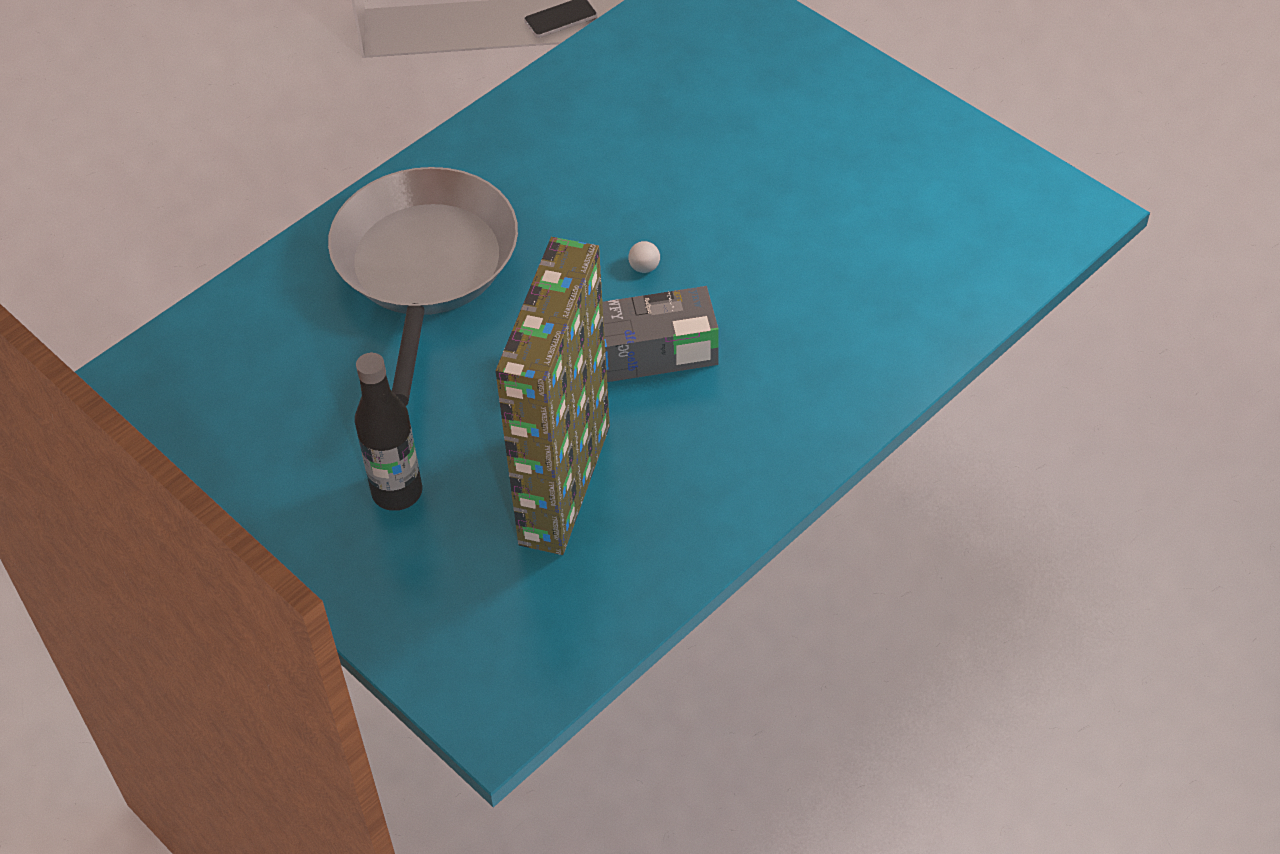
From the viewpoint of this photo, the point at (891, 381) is two hundred thirty-two centimetres away.
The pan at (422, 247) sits two hundred forty-seven centimetres from the camera.
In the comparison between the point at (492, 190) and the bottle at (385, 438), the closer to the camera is the bottle at (385, 438).
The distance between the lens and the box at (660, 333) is two hundred twenty-nine centimetres.
